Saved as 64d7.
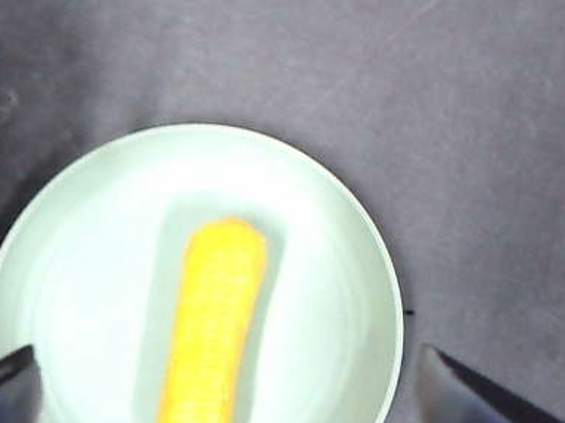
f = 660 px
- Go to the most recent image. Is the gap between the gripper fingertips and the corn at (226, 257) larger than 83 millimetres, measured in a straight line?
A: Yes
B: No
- A
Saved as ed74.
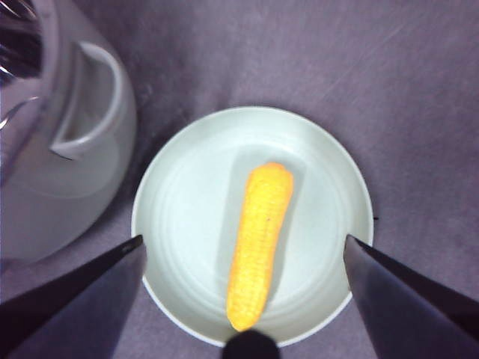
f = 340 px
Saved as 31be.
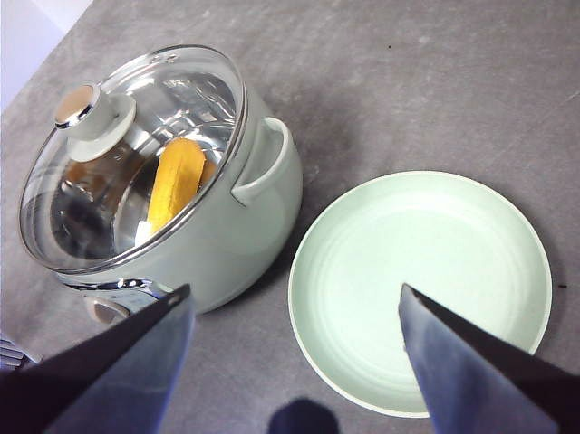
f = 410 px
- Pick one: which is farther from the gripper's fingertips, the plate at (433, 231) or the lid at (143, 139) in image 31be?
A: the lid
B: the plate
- A
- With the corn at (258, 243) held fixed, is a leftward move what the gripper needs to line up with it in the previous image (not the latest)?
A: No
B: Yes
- A
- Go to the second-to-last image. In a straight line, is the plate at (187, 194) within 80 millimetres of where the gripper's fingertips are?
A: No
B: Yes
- A
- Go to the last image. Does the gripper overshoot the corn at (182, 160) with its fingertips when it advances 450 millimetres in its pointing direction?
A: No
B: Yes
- B
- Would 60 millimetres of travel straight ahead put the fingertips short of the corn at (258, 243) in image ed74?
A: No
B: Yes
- B
